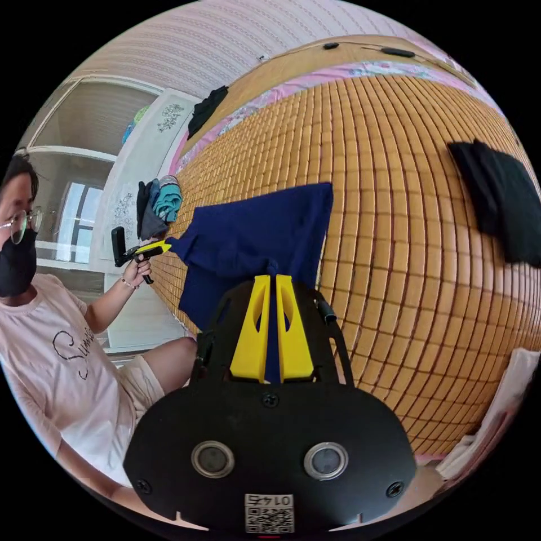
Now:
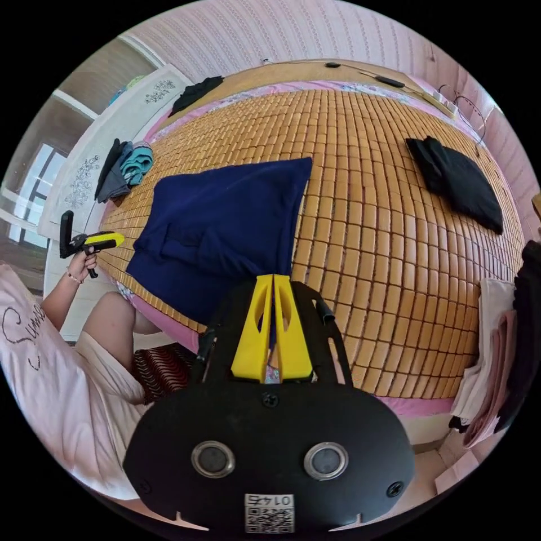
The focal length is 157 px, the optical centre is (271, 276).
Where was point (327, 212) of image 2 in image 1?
[346, 285]
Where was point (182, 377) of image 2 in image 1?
hidden
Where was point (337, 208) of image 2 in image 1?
[357, 280]
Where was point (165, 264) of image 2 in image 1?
[207, 314]
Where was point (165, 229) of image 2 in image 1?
[203, 281]
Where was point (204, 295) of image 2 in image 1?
hidden
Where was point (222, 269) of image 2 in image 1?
hidden
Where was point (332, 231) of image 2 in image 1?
[350, 309]
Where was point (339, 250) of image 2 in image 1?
[355, 332]
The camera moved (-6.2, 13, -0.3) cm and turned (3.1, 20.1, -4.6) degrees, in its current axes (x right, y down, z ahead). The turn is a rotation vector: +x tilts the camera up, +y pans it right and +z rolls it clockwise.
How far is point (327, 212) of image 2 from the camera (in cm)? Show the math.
In image 1: (346, 285)
Lens distortion: too large to triangulate
Depth by eye ≈ 22.9 cm
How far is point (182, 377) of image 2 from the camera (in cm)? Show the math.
In image 1: hidden, so can't triangulate
Depth by eye ≈ 37.1 cm
